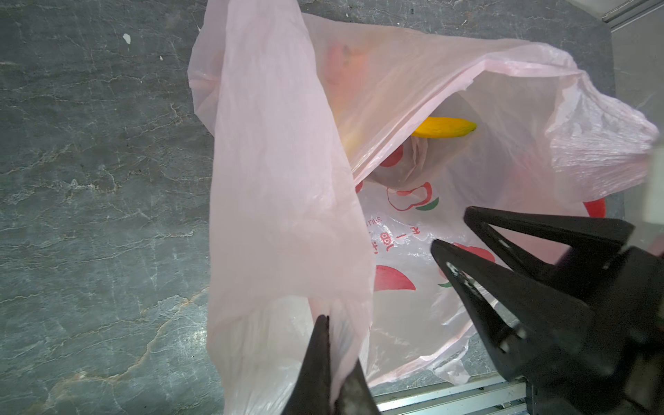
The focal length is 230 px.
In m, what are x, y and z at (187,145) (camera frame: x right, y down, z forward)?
(-0.159, -0.053, 0.255)

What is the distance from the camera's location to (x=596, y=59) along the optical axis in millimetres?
550

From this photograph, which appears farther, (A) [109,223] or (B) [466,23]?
(B) [466,23]

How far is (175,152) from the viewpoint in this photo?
0.251 m

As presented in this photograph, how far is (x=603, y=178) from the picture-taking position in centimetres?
15.9

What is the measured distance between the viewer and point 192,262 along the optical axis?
248mm

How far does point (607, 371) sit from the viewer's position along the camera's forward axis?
9.4 centimetres

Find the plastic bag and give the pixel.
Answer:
(287, 179)

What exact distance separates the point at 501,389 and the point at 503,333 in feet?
1.191

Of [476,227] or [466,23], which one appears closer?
[476,227]

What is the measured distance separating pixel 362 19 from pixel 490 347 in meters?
0.389

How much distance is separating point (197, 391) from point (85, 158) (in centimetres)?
24.6

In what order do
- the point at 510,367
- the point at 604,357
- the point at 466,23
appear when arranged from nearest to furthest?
the point at 604,357 → the point at 510,367 → the point at 466,23

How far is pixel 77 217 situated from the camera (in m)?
0.221

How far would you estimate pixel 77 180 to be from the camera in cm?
22.3

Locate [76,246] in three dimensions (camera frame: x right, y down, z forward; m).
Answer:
(-0.241, 0.043, 0.219)

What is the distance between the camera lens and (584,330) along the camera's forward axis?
93 millimetres

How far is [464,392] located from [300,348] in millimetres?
370
